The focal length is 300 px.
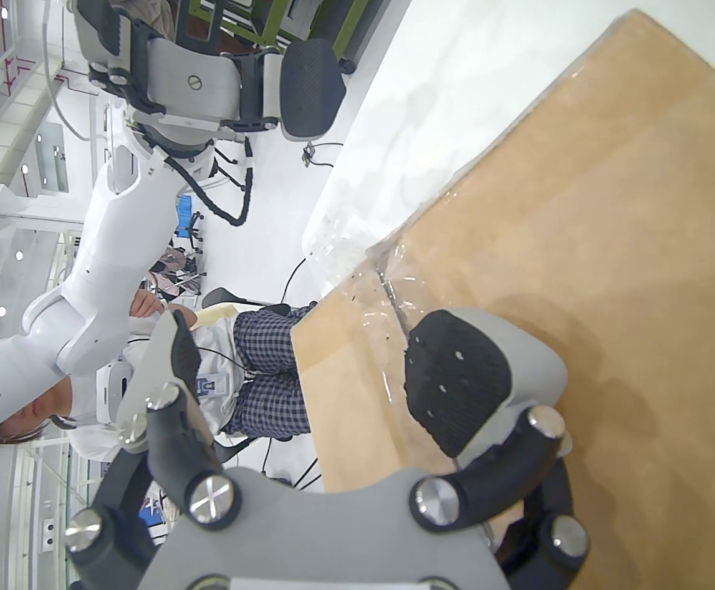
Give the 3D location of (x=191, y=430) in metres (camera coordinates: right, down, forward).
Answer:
(-0.042, 0.034, 0.070)

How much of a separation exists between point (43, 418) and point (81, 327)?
22.08 inches

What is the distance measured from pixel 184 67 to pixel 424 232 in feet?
0.60

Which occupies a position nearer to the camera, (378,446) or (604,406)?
(604,406)

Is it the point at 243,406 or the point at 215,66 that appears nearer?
the point at 215,66

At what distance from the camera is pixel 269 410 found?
0.81 meters

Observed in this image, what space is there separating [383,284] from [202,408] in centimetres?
87.2

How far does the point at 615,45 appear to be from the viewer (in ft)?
0.24

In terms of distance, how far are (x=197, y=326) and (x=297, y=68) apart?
2.932ft

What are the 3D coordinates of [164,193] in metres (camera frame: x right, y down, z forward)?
(-0.194, -0.101, 0.277)

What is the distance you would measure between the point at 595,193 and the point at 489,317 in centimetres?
4.3

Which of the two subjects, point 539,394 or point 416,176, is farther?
point 416,176

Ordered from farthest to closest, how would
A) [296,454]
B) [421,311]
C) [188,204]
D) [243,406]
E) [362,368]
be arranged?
[188,204] > [296,454] > [243,406] > [362,368] > [421,311]

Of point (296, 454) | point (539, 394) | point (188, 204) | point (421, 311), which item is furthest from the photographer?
point (188, 204)

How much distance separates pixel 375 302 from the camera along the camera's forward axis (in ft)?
0.51

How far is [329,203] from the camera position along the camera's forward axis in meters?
0.48

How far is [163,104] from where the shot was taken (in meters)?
0.17

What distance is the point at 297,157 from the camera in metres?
1.85

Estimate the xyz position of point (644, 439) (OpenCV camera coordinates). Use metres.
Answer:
(0.072, 0.036, 0.072)

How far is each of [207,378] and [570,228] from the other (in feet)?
3.03

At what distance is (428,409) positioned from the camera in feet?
0.31

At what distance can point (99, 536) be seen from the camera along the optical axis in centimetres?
5.2

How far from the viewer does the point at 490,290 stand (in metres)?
0.10
